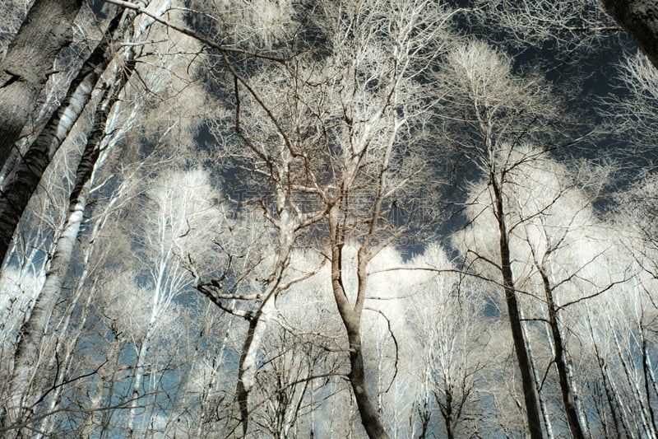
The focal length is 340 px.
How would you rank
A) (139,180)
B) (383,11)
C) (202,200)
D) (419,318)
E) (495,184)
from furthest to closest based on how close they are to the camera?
(419,318) > (202,200) > (139,180) > (383,11) > (495,184)

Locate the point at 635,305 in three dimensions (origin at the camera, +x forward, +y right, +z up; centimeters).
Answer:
(948, 858, -240)

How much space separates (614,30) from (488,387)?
1228 cm

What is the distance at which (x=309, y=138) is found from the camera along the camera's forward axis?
4082mm

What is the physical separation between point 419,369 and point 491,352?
2720 mm

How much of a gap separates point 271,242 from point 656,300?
1123cm

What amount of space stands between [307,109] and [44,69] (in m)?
3.26

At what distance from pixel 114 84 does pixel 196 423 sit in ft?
13.6

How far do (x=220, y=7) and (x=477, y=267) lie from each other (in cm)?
709

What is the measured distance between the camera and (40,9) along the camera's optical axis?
1.89 metres

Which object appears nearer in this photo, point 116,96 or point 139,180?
point 116,96

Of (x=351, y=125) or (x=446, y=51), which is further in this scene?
(x=446, y=51)

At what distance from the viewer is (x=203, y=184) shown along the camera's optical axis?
10.6 m

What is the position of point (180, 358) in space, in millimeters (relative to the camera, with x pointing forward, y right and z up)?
(4285, -1880, -1760)

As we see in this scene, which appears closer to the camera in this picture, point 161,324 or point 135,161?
point 135,161

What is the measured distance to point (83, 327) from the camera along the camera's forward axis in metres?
8.79

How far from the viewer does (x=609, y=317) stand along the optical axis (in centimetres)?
1005

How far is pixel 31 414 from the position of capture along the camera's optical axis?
7.59 feet

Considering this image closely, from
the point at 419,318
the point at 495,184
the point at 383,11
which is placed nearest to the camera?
the point at 495,184

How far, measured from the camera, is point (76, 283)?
26.9ft

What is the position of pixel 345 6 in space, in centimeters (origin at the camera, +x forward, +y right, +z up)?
(491, 24, 309)

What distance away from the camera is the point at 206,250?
1013cm

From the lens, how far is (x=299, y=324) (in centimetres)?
552
